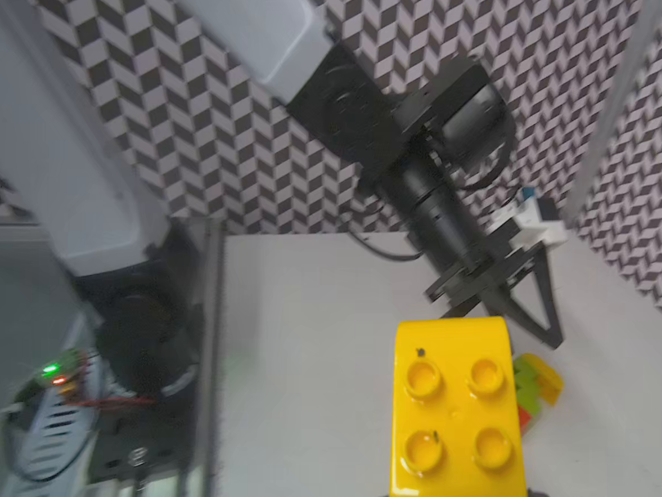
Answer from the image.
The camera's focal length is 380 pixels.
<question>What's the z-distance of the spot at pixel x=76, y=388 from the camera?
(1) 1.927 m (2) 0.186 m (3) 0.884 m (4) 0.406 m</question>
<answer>4</answer>
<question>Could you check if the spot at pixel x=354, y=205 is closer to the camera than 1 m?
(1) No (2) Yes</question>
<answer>2</answer>
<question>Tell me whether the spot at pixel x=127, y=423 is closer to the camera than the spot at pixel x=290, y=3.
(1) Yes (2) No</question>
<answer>2</answer>
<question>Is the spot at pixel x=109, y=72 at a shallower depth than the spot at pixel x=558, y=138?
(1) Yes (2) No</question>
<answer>1</answer>
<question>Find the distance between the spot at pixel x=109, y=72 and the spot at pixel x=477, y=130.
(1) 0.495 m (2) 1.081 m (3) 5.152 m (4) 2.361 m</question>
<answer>1</answer>
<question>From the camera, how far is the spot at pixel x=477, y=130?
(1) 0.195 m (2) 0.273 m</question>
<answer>2</answer>
